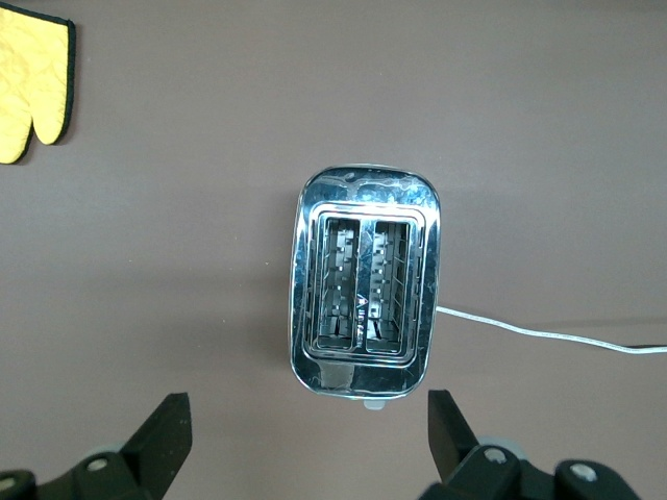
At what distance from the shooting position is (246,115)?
59.4 cm

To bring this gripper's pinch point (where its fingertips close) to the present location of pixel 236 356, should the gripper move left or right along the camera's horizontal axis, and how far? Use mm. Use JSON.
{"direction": "left", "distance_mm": 142}

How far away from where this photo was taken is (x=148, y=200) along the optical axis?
607 mm

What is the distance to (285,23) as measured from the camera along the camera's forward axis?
0.585 meters

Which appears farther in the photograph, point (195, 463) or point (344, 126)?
point (195, 463)

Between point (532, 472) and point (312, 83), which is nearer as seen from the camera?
point (532, 472)

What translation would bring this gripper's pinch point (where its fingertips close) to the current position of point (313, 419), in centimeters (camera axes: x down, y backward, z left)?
(19.8, -45.5, 2.4)

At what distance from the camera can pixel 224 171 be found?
60.0 centimetres

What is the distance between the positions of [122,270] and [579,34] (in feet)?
2.485

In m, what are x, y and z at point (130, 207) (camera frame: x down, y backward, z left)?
(-0.066, -0.608, 0.311)

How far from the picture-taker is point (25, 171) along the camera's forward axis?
1.999ft

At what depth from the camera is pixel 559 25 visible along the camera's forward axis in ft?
1.875

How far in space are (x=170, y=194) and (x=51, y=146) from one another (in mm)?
196

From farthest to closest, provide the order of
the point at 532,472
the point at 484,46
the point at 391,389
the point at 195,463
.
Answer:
the point at 195,463 → the point at 484,46 → the point at 391,389 → the point at 532,472

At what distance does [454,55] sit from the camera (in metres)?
0.579

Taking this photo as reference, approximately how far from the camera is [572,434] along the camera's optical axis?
60.5cm

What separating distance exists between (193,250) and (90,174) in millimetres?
195

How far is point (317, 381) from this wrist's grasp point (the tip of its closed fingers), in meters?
0.277

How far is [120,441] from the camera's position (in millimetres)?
631

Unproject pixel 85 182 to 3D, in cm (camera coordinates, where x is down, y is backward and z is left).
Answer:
(-10.5, -60.8, 38.0)

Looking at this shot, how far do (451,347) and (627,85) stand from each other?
45.4 centimetres

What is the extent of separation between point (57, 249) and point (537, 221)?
72.5 centimetres

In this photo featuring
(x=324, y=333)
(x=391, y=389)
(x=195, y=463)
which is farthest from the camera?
(x=195, y=463)

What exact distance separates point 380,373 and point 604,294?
1.289 feet

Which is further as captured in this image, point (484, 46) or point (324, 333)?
point (484, 46)

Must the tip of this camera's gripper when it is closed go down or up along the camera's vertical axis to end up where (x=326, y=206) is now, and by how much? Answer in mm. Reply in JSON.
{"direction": "up", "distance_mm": 106}

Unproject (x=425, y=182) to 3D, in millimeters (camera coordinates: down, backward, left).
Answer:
(-71, -416, -93)
